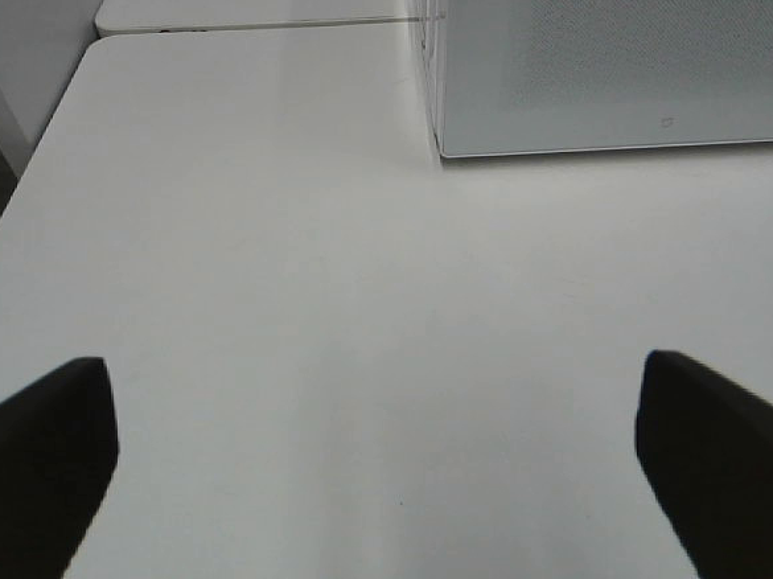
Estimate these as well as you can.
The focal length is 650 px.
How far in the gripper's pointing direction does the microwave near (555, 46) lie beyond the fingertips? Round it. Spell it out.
Thirty-six centimetres
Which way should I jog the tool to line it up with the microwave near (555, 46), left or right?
Right
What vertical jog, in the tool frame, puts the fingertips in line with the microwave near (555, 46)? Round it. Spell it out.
Up three centimetres
